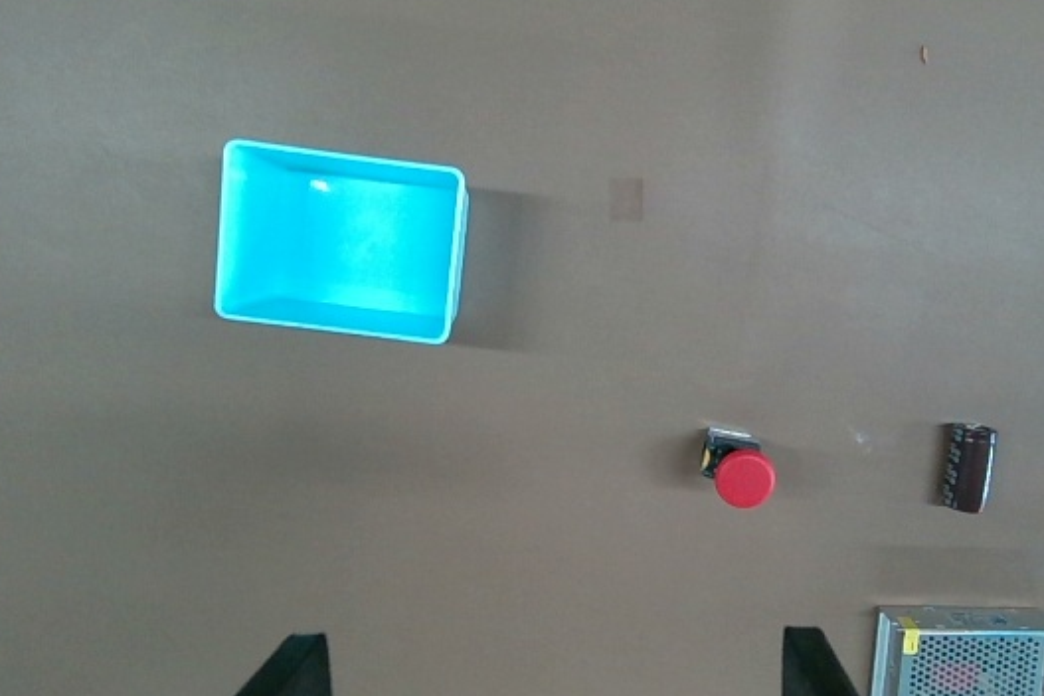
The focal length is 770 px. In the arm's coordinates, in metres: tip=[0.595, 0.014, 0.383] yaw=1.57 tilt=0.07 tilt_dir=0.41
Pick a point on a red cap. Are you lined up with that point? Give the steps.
Red cap: pixel (746, 473)
Spot straight below the gripper: (580, 364)
Offset right in the picture ≈ 0.105 m
Offset up in the picture ≈ -0.062 m
Picture right, in the arm's axes = (cos(yaw), sin(yaw)) = (cos(1.57), sin(1.57)) = (0.001, 1.000)
Picture up, in the arm's axes = (-sin(yaw), cos(yaw)) = (-1.000, 0.001)
Move = offset right × picture right + offset up × picture up = 0.105 × (0.001, 1.000) + (-0.062) × (-1.000, 0.001) = (0.062, 0.105) m
Goal = tip + move = (0.595, 0.014) + (0.062, 0.105) = (0.657, 0.119) m
Length of the move = √(0.062² + 0.105²) = 0.122 m
Lined up (within 0.02 m)? 0.122 ≥ 0.02, so no
